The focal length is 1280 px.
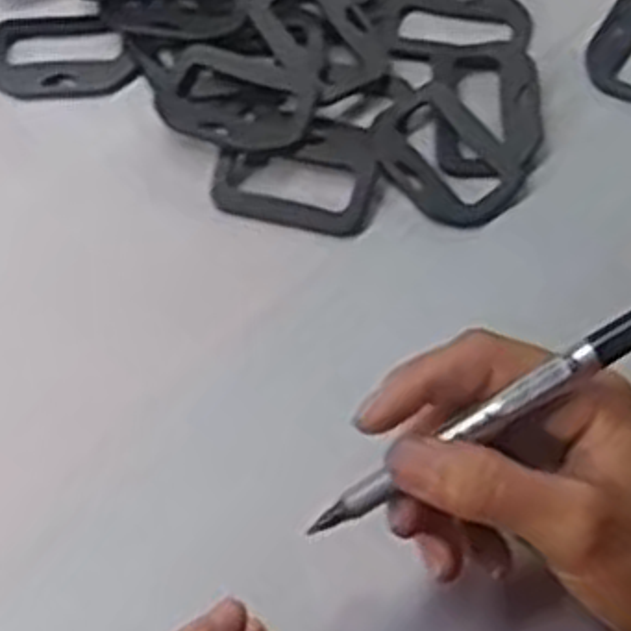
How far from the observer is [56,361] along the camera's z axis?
0.462m

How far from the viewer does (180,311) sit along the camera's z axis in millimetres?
469

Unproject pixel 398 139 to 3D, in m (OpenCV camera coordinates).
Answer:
(0.032, -0.068, 0.497)

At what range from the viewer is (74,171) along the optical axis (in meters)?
0.503

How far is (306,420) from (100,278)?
0.096 metres

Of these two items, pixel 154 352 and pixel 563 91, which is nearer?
pixel 154 352

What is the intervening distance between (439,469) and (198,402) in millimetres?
125

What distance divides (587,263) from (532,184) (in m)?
0.040

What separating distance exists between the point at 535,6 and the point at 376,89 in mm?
80

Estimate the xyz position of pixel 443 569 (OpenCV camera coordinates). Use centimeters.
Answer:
(3.8, 7.5, 37.8)

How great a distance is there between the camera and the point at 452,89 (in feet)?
1.669

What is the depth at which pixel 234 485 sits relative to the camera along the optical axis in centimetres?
43.3

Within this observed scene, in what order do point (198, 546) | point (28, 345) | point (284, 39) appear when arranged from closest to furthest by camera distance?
point (198, 546) < point (28, 345) < point (284, 39)

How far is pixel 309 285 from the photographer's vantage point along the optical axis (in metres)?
0.475

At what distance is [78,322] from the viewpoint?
1.533ft

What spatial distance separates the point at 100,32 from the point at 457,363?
0.820 ft

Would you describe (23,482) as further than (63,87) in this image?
No

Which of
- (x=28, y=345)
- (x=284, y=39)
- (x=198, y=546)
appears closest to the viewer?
(x=198, y=546)

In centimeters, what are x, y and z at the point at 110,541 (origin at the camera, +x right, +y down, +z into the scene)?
(-6.8, 7.5, 43.0)

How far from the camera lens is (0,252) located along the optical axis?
0.487 m

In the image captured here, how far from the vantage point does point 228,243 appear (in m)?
0.485

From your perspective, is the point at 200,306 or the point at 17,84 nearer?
the point at 200,306

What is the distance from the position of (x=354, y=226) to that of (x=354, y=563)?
132 mm
